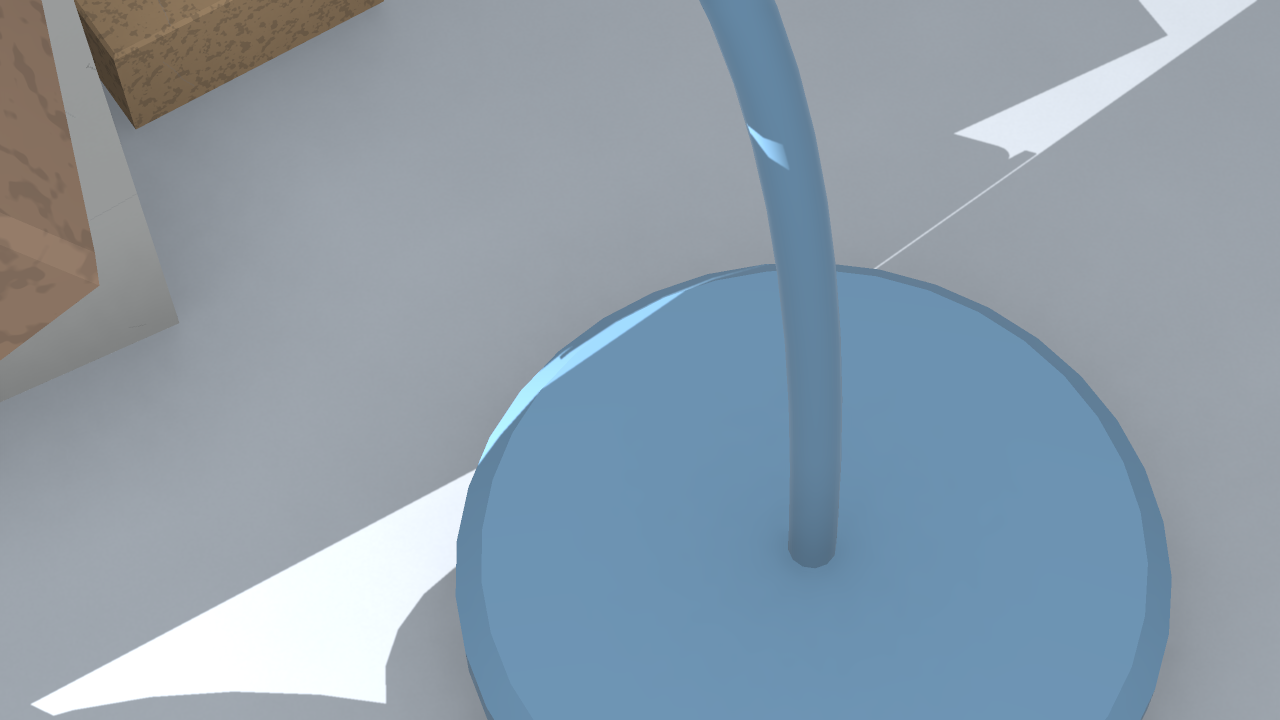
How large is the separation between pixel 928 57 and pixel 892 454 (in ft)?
0.357

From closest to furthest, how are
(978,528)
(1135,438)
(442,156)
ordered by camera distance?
1. (978,528)
2. (1135,438)
3. (442,156)

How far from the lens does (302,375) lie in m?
0.489

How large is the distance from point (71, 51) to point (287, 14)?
0.346 ft

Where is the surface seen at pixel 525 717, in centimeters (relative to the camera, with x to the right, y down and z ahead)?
(-2.0, 6.2, 43.2)

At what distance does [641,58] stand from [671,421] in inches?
3.99

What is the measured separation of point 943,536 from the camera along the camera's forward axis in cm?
44.8

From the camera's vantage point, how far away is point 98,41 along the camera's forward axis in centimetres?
50.5

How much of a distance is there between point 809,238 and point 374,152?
18.4cm

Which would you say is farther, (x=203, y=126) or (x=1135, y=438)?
(x=203, y=126)

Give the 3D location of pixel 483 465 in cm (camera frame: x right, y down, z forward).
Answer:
(-2.9, 2.0, 46.1)

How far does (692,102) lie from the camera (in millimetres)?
522

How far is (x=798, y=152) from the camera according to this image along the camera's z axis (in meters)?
0.335

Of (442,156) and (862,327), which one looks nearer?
(862,327)

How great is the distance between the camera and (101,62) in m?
0.515

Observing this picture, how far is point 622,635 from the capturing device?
0.439 m

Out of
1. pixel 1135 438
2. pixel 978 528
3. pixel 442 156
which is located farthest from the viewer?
pixel 442 156

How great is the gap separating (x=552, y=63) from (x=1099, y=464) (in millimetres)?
150

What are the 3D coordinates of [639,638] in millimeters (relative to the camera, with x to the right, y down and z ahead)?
(0, 49, 438)

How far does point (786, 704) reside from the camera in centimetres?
43.1

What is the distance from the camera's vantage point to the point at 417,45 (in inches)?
20.93

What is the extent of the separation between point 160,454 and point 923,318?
0.149m

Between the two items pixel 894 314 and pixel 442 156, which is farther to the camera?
pixel 442 156
